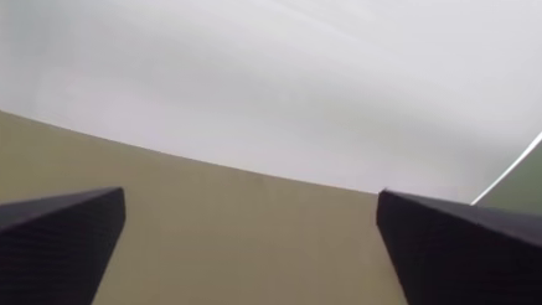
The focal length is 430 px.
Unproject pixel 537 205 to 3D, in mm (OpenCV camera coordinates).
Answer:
(1081, 250, 1494)

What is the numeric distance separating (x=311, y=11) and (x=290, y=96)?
0.167m

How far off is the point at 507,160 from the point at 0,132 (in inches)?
49.53

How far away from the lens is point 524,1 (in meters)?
0.724

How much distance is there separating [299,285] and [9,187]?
0.405m

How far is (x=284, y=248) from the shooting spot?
0.627 metres

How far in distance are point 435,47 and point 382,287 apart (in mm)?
445

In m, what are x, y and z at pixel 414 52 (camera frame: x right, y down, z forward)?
(0.269, -0.179, 0.749)

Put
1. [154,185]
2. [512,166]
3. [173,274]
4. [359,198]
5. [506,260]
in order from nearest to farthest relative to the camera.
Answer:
[506,260] → [173,274] → [154,185] → [359,198] → [512,166]

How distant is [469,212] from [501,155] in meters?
1.211

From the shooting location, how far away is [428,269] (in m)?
0.089

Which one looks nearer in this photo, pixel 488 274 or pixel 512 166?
pixel 488 274

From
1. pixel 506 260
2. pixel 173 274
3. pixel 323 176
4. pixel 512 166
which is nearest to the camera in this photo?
pixel 506 260

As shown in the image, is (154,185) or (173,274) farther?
(154,185)

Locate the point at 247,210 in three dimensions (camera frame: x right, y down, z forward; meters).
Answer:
(-0.035, 0.087, 0.641)

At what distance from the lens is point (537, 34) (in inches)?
31.53

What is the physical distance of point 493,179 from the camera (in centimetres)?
119.8

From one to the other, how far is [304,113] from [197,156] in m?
0.217

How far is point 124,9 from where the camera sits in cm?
55.9

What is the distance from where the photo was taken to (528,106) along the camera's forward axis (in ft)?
3.222

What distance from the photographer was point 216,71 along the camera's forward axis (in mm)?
677

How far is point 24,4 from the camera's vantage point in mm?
509

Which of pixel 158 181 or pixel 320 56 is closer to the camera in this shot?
pixel 158 181
